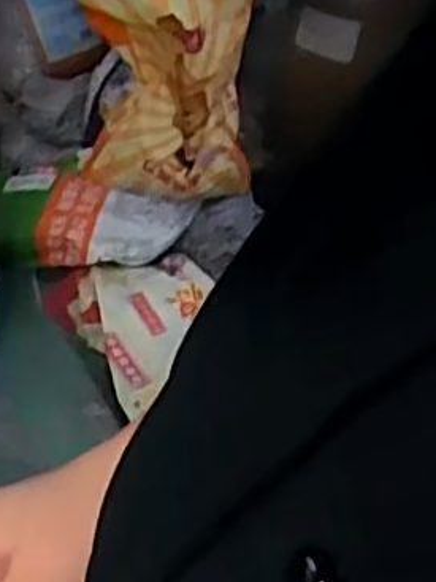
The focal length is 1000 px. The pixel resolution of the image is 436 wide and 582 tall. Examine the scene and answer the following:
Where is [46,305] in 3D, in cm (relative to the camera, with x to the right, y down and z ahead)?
(-34.4, 2.8, 197.8)

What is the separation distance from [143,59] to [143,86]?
4.9 cm

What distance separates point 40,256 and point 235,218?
413 mm

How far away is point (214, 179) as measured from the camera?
2.037 m

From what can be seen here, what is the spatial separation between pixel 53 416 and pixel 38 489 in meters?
1.379

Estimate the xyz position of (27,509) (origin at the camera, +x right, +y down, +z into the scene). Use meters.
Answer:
(-0.075, 0.086, 0.381)

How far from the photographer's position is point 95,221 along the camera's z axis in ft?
6.563

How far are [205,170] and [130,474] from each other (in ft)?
5.621

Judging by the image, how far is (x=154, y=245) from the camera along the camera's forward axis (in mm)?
2028

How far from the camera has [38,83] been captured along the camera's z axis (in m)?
2.202

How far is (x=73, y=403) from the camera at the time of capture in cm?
179.4

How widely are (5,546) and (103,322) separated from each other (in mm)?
1487

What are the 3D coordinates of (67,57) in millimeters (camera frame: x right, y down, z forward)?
(-342, -523, 2264)

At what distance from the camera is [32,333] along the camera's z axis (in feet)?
6.315

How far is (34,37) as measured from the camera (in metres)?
2.220

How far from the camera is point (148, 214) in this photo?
6.670 feet

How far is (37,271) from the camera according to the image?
2.013 metres
